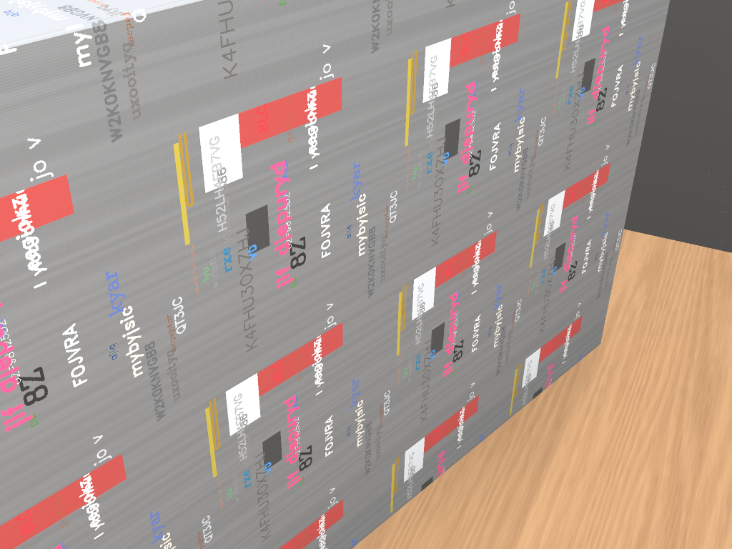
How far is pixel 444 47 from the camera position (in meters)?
0.22

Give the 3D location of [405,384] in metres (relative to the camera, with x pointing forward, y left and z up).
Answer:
(0.270, -0.012, -0.034)

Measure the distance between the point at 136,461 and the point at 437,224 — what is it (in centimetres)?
10.5

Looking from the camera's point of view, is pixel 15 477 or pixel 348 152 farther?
pixel 348 152

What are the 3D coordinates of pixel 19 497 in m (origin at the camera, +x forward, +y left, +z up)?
(0.175, 0.069, -0.045)

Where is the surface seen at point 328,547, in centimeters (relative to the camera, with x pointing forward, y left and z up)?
(27.5, 1.2, -8.6)

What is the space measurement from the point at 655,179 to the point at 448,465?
45.9 centimetres

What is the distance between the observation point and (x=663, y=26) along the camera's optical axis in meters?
0.30

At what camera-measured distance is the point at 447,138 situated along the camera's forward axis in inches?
9.23

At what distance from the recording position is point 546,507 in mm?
304

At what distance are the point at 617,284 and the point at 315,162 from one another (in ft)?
0.85

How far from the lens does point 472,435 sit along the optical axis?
321 millimetres

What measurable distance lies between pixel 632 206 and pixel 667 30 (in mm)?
147

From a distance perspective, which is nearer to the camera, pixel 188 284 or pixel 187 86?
pixel 187 86

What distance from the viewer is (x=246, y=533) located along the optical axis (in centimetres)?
23.9

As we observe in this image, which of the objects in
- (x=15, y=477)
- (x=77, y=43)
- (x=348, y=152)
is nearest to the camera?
(x=77, y=43)

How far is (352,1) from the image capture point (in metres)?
0.19

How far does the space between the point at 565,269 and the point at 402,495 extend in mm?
102

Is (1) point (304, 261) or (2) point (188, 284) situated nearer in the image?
(2) point (188, 284)

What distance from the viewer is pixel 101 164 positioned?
0.518ft

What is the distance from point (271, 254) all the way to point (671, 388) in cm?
22.0

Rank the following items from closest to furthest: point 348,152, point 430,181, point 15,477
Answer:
point 15,477
point 348,152
point 430,181

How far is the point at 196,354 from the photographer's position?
0.20 meters
